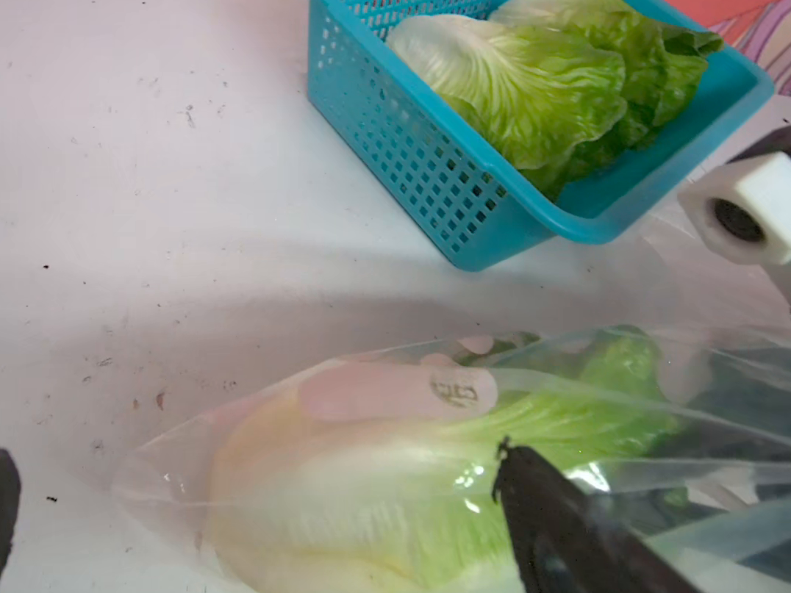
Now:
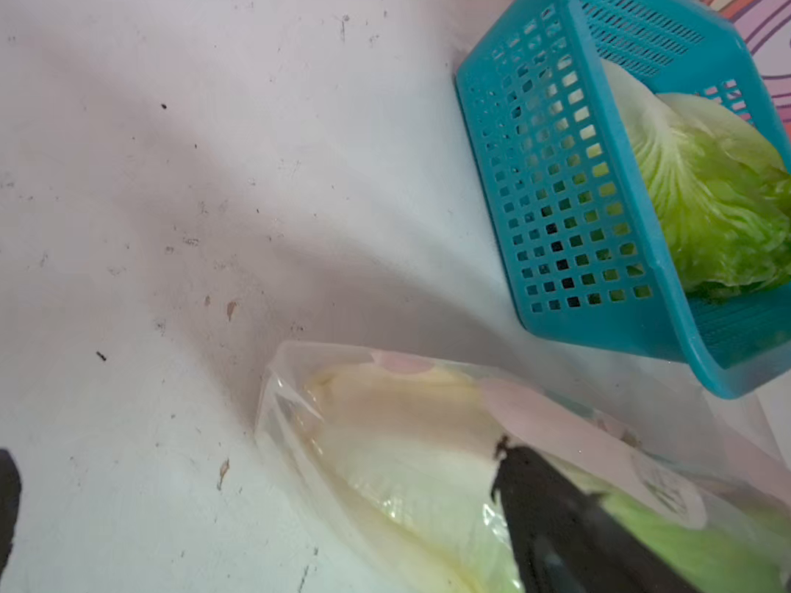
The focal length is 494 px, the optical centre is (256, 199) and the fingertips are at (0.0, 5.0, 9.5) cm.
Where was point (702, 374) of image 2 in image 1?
[569, 234]
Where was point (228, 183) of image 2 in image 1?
[124, 297]
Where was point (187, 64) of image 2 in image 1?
[56, 222]
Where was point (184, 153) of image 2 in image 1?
[76, 293]
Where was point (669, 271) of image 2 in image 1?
[500, 168]
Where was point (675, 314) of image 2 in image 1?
[523, 198]
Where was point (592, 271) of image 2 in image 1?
[466, 195]
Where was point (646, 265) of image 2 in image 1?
[486, 171]
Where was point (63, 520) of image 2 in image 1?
out of view
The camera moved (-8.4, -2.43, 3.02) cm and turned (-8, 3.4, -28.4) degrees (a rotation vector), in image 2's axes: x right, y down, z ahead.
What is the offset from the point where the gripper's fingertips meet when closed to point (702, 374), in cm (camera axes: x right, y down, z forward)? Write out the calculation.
Same point in image 1: (569, 234)
Lens distortion: small
Without the rotation = (569, 234) rotated by (8, -3.4, 28.4) degrees = (490, 298)
Parallax in x = 490 - 702 = -212 px
Pixels from centre = 490 - 256 = 234 px
Depth = (focal length × move right - pixels from centre × move ahead) / parallax = (494 × (-8.4) - 234 × 3.02) / (-212) = (-4149.6 - 706.68) / (-212) = -4856.28 / (-212) = 22.9 cm
Right of the camera ≈ 20.7 cm
Down from the camera ≈ 7.6 cm
Offset = (right, down, depth) - fingertips = (20.7, 7.6, 22.9) - (0.0, 5.0, 9.5) = (20.7, 2.6, 13.4) cm
Between the fingers? no
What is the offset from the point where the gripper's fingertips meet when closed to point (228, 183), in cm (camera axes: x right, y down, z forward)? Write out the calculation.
Same point in image 1: (124, 297)
Lens distortion: small
Without the rotation = (124, 297) rotated by (8, -3.4, 28.4) degrees = (80, 149)
Parallax in x = 80 - 228 = -148 px
Pixels from centre = 80 - 256 = -176 px
Depth = (focal length × move right - pixels from centre × move ahead) / parallax = (494 × (-8.4) - (-176) × 3.02) / (-148) = (-4149.6 - (-531.52)) / (-148) = -3618.08 / (-148) = 24.4 cm
Right of the camera = (x - centre x) × depth / focal length = (228 - 256) × 24.4 / 494 = -1.4 cm
Down from the camera = (y - centre y) × depth / focal length = (183 - 199) × 24.4 / 494 = -0.8 cm
Offset = (right, down, depth) - fingertips = (-1.4, -0.8, 24.4) - (0.0, 5.0, 9.5) = (-1.4, -5.8, 14.9) cm
Between the fingers? no
